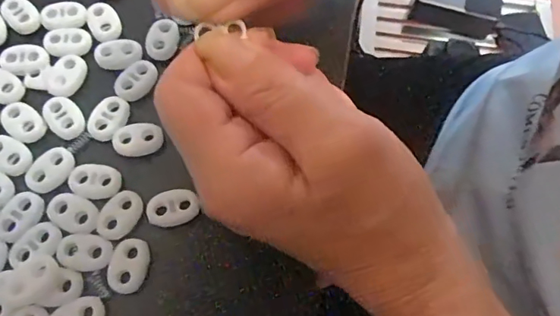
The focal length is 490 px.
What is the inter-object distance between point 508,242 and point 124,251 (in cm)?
19.4

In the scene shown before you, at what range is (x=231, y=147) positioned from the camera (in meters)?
0.152

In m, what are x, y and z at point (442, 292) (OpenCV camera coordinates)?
(0.053, 0.044, 0.159)

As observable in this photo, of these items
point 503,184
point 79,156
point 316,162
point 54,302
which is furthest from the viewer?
point 503,184

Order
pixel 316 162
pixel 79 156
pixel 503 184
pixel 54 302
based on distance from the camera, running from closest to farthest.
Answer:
pixel 316 162 → pixel 54 302 → pixel 79 156 → pixel 503 184

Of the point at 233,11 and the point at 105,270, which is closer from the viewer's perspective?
the point at 233,11

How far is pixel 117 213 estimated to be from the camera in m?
0.210

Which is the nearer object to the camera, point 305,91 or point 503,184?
point 305,91

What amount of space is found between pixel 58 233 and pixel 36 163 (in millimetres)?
34

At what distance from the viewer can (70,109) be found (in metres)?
0.229

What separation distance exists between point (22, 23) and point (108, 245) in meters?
0.126

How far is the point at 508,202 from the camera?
0.267m

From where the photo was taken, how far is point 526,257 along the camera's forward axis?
0.795 feet

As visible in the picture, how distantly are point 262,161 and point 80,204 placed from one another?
0.336ft

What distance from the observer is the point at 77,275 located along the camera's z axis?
7.92 inches

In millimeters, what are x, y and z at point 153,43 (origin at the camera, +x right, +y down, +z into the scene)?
(-62, -56, 240)

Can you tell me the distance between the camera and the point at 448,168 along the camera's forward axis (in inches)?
12.72

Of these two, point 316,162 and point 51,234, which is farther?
point 51,234

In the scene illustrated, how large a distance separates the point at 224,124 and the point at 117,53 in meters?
0.111

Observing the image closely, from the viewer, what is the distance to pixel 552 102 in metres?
0.254

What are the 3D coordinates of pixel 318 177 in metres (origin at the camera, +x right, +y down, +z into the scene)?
(0.012, 0.006, 0.146)

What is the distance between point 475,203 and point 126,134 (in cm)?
19.9

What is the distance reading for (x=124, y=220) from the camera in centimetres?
21.0
